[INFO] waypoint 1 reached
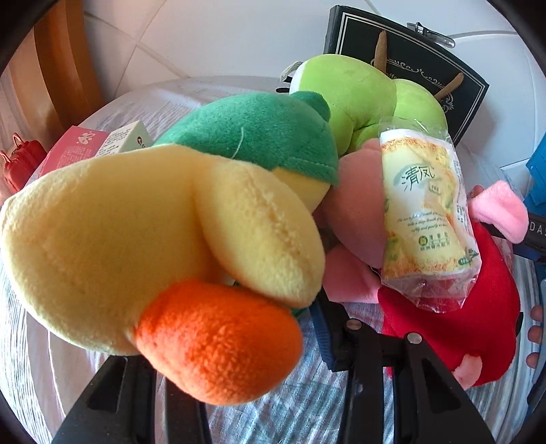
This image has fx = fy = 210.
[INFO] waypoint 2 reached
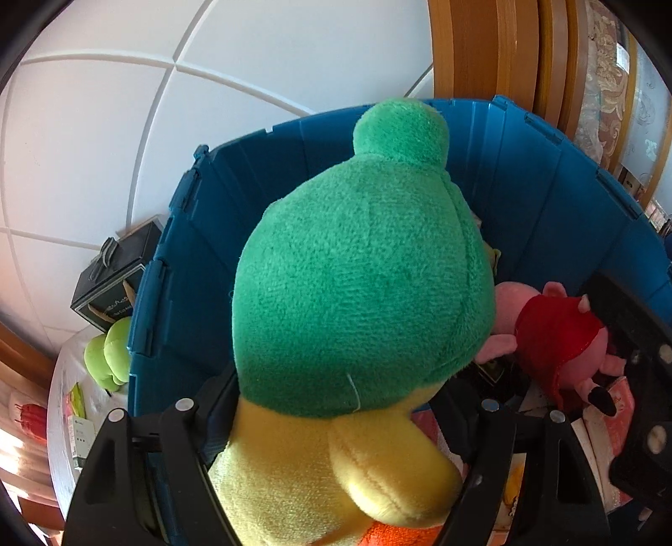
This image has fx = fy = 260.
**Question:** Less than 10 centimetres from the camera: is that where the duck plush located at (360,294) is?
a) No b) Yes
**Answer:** b

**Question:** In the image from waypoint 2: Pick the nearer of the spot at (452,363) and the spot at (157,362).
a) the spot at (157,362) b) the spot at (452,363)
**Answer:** b

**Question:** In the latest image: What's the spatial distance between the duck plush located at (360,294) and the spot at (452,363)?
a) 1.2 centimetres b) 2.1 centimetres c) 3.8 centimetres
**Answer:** c

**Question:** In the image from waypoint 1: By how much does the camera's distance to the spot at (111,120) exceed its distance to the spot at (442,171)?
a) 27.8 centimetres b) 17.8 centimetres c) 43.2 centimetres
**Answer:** b

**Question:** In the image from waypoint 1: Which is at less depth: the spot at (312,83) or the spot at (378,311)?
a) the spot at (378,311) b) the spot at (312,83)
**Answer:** a

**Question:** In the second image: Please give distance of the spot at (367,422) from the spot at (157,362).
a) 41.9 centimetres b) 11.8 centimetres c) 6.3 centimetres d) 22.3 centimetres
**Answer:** b

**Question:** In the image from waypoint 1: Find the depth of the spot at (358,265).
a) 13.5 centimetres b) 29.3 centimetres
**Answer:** a

